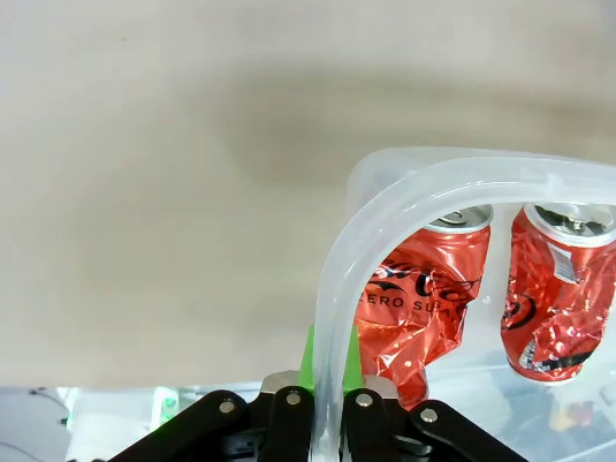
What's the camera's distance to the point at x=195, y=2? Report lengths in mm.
252 mm
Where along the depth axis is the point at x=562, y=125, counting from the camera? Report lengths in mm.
322 mm
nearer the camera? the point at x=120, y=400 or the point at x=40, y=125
The point at x=40, y=125
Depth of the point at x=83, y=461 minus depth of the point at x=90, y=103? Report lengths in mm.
135 mm
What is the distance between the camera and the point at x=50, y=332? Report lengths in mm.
359 mm
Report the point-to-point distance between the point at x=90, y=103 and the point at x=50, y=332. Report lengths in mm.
238 mm
